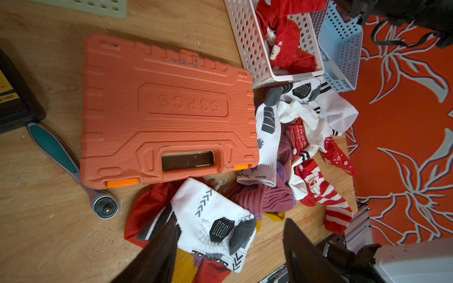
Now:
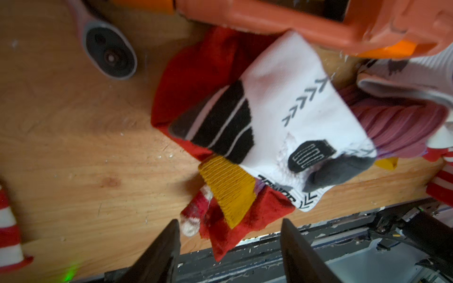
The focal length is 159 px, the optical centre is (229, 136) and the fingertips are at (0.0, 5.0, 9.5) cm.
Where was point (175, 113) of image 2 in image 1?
[139, 227]
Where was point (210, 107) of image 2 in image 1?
[156, 220]
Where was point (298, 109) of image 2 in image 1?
[203, 206]
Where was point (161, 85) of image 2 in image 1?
[131, 215]
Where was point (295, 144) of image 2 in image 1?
[209, 224]
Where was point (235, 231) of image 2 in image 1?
out of view
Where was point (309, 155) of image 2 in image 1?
[220, 228]
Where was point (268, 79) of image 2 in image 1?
[183, 199]
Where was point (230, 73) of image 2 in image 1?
[166, 200]
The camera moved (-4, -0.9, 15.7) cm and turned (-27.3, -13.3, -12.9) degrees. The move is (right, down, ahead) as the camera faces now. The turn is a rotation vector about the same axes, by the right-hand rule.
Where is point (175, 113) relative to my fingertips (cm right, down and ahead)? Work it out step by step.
In image 1: (139, 227)
Lens distortion: small, but non-square pixels can throw off triangulation
Depth ≈ 11.7 cm
Right of the camera = (x - centre x) * depth / focal length = (175 - 229) * 11.7 / 159 = -4.0 cm
Down from the camera = (y - centre y) * depth / focal length = (113 - 136) * 11.7 / 159 = -1.7 cm
Offset = (right, down, depth) - fingertips = (-4.0, -1.7, 11.7) - (0.0, 5.0, 9.5) = (-4.0, -6.7, 2.2) cm
Between the fingers? no
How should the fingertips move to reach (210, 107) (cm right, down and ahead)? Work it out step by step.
In image 1: (156, 220)
Lens distortion: small, but non-square pixels can throw off triangulation
Depth ≈ 9.8 cm
Right of the camera = (x - centre x) * depth / focal length = (210 - 229) * 9.8 / 159 = -1.2 cm
Down from the camera = (y - centre y) * depth / focal length = (107 - 136) * 9.8 / 159 = -1.8 cm
Offset = (right, down, depth) - fingertips = (-1.2, -1.8, 9.8) - (0.0, 5.0, 9.5) = (-1.2, -6.8, 0.3) cm
Between the fingers? no
